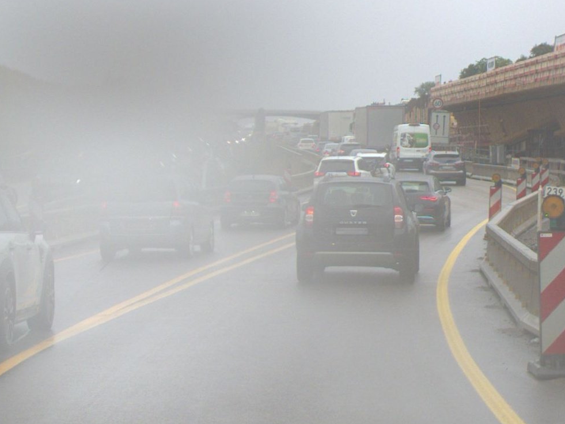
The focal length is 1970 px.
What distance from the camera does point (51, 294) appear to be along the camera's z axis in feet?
65.0

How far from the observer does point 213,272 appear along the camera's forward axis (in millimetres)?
32617

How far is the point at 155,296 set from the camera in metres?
26.5

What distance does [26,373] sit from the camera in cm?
1688

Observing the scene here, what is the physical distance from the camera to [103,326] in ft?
70.6

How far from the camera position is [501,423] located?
1639cm

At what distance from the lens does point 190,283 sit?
29.4 metres

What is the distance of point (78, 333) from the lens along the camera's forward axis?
805 inches
